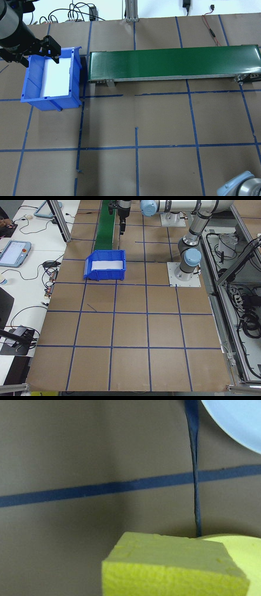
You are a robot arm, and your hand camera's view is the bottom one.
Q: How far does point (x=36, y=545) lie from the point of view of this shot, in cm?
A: Approximately 26.2 cm.
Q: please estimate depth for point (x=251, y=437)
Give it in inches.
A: Roughly 8.1 in.
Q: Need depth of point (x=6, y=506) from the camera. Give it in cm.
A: Looks like 25.1 cm.
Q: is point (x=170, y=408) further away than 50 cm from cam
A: No.
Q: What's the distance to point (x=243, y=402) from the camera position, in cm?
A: Its depth is about 20.3 cm.
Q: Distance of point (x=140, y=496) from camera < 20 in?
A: Yes.
